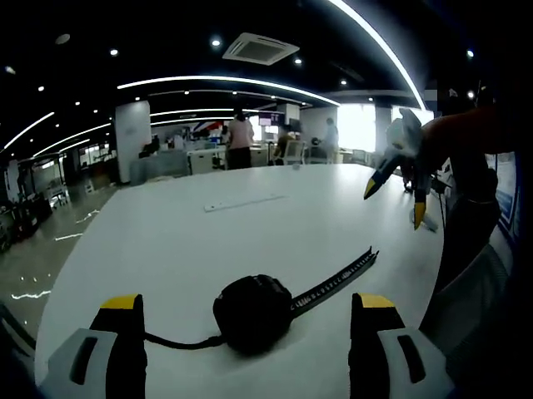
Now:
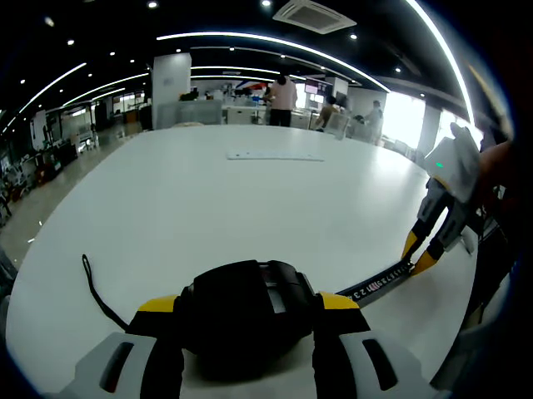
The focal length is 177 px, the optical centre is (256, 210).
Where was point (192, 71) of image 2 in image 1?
[152, 118]
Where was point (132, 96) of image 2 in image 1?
[97, 148]
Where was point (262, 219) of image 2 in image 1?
[248, 257]
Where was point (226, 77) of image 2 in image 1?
[183, 121]
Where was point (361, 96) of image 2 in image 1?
[313, 116]
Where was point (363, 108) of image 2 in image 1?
[317, 128]
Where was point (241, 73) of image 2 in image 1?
[196, 115]
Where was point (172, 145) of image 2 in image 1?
[153, 203]
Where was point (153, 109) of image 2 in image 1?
[119, 161]
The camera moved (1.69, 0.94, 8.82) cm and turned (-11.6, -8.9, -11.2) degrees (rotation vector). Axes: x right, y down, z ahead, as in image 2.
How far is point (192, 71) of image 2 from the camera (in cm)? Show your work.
Match in image 1: (152, 118)
Lens distortion: too large to triangulate
Estimated depth ≈ 436.7 cm
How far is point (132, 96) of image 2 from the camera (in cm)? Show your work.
Match in image 1: (97, 148)
Lens distortion: too large to triangulate
Estimated depth ≈ 363.5 cm
